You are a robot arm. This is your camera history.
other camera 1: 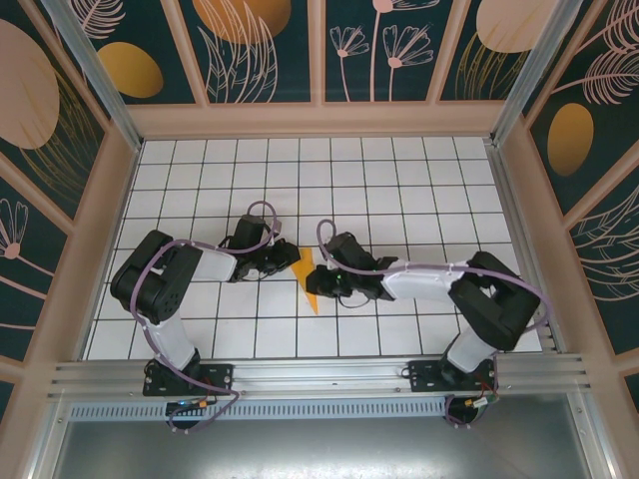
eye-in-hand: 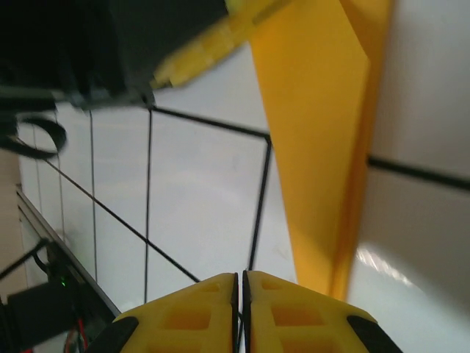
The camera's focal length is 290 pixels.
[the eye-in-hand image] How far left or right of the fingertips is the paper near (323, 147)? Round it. 0.03 m right.
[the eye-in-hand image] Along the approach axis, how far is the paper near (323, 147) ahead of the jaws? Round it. Approximately 0.04 m.
